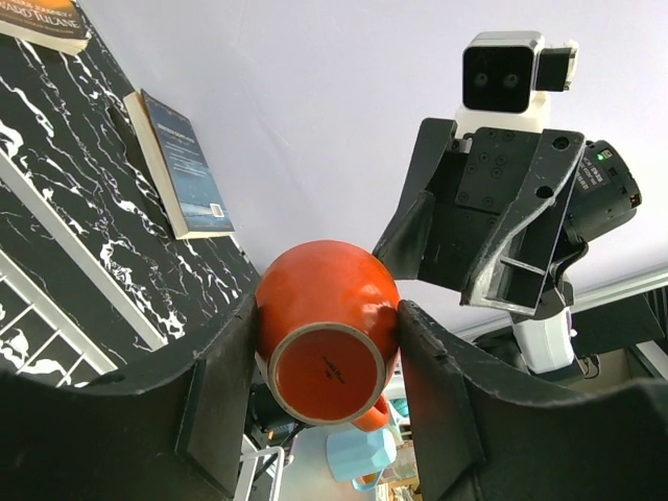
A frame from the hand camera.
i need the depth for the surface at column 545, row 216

22.1 cm

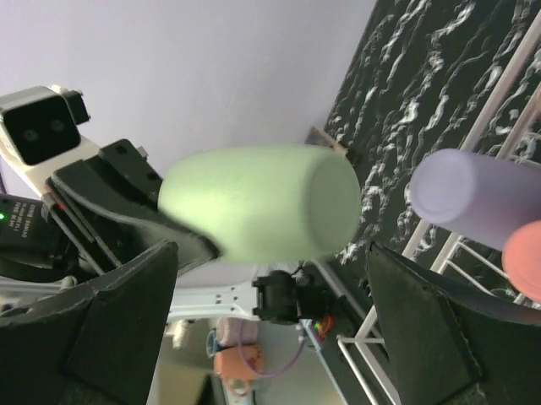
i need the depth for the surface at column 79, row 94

23.6 cm

